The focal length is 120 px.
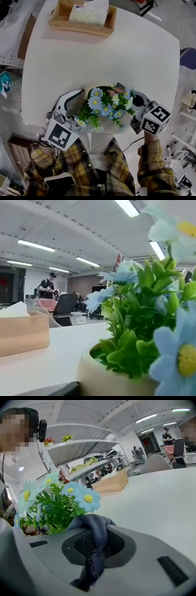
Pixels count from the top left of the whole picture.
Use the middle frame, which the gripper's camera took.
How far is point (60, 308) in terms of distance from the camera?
2077 mm

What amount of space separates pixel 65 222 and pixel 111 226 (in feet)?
3.797

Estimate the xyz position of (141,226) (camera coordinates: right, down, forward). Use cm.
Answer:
(100.0, -187.2, 273.8)

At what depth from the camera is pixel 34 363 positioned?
198 millimetres

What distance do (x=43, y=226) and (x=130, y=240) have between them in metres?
2.590

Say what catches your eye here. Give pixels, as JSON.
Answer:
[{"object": "flower pot", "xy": [117, 394]}]

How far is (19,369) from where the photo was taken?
0.174 metres

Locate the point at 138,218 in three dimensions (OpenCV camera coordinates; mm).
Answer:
(857, -1888, 2496)

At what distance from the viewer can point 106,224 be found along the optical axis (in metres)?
2.990

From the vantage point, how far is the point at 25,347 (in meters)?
0.242

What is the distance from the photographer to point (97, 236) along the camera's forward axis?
3.631 m

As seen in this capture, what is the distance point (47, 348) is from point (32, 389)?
148 millimetres

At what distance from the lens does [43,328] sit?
277 mm

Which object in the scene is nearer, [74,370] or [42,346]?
[74,370]

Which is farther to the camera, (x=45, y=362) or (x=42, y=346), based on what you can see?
(x=42, y=346)

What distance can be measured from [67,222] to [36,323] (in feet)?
11.085

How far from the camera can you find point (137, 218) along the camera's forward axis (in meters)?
2.492
